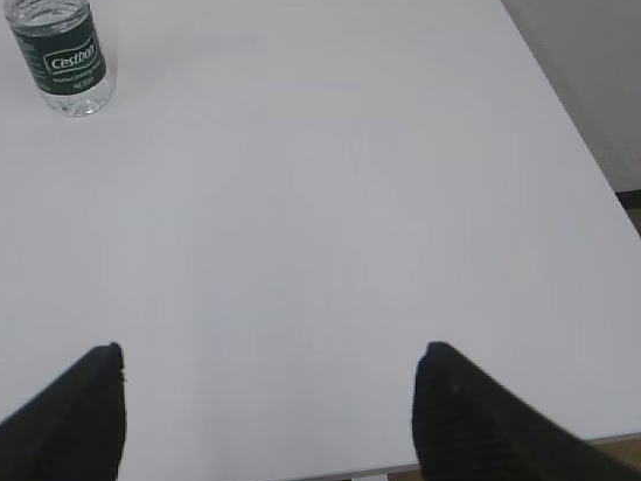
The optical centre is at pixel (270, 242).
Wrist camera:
Find the displacement vector from the gripper fingertips to the bottle, in inches, with components along the camera axes, x right, y down, z forward. (-6.0, -7.3, 11.1)
Find x, y, z, in inches, such that the dark green label is at the fingertip point plus (x, y, z) along the camera axes x right, y down, z forward. (-5.9, -6.3, 12.2)
